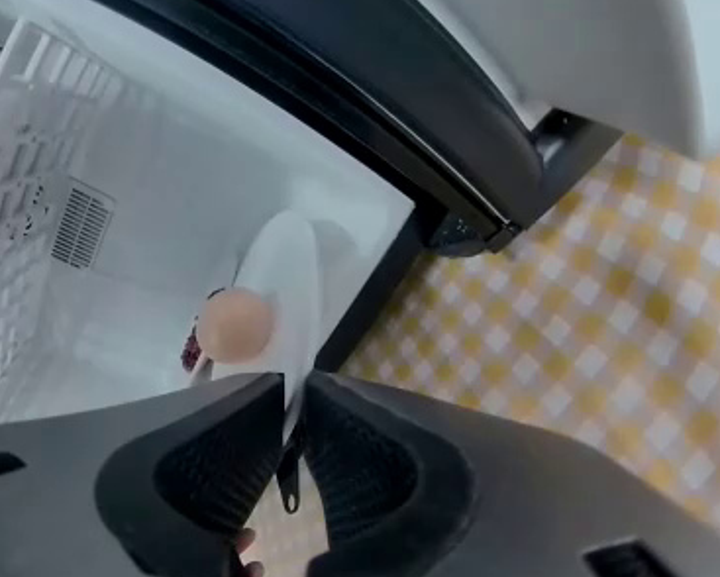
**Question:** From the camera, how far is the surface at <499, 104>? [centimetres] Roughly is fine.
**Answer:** 7

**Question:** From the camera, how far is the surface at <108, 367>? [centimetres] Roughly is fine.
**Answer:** 30

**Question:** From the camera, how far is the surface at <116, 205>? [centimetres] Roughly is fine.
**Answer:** 23

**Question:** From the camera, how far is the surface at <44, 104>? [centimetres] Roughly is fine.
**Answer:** 9

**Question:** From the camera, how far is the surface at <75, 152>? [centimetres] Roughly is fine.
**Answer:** 17

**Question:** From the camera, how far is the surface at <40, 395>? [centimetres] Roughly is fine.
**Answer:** 23

